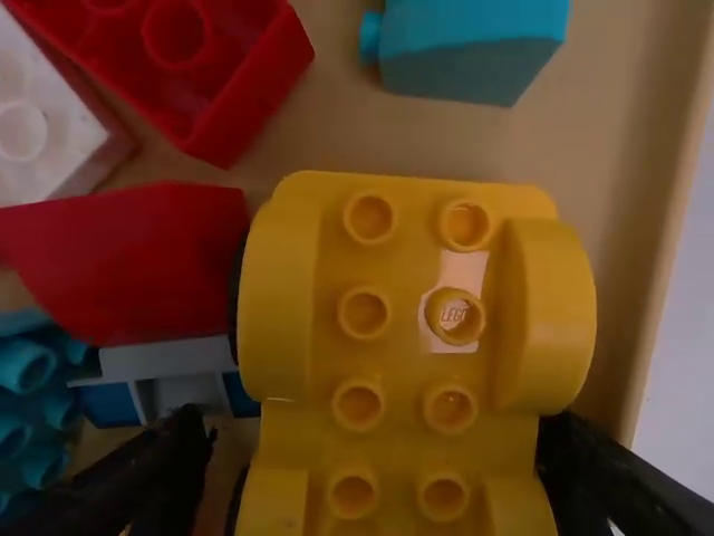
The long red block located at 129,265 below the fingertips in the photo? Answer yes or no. No.
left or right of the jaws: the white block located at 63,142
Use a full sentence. The side of the gripper that the white block located at 63,142 is on is the left.
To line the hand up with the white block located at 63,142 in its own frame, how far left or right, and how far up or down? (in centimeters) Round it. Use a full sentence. The in-plane displacement from the gripper axis to the white block located at 63,142 amounts to 6 cm left and 6 cm up.
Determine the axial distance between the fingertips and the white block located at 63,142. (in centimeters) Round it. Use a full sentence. The along-axis distance from the fingertips to the white block located at 63,142 works out to 2 cm.
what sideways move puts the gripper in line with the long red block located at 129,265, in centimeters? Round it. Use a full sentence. Compared with the fingertips, the long red block located at 129,265 sits off to the side by 4 cm left.
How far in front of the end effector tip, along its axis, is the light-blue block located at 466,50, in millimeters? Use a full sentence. Projected onto the approach axis, the distance from the fingertips to the light-blue block located at 466,50 comes to 13 mm.
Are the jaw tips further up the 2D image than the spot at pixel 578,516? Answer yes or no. Yes.
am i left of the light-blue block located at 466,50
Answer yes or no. Yes
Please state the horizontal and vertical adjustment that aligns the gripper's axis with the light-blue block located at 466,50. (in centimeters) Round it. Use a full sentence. To center the light-blue block located at 466,50 on the tool axis, the gripper moves 2 cm right and 7 cm up.
